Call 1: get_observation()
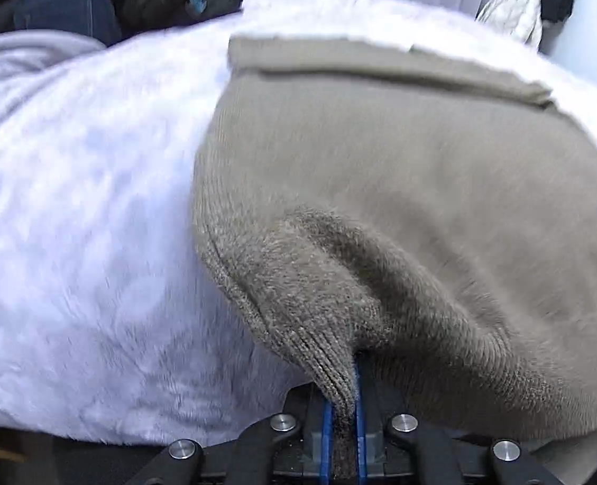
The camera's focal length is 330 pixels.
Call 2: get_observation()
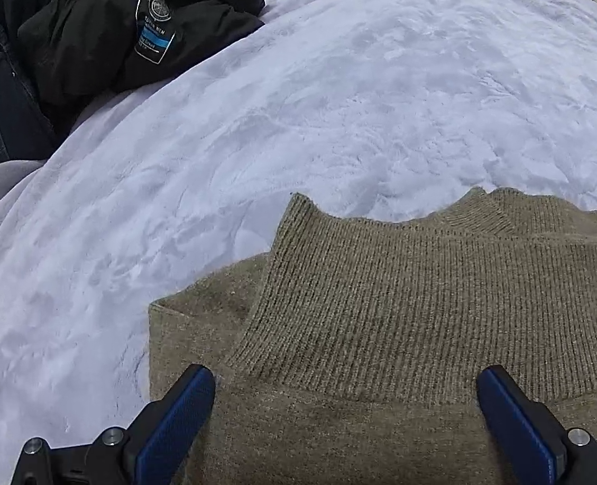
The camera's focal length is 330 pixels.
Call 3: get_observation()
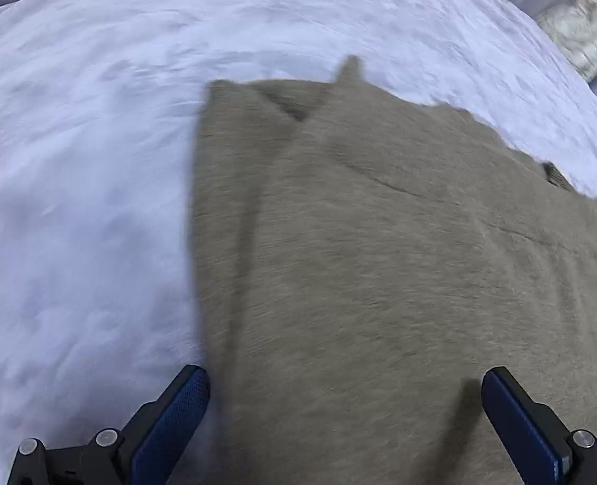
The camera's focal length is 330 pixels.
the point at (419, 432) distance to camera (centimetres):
10
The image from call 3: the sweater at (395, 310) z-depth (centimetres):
11
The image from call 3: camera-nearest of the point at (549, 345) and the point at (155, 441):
point at (155, 441)
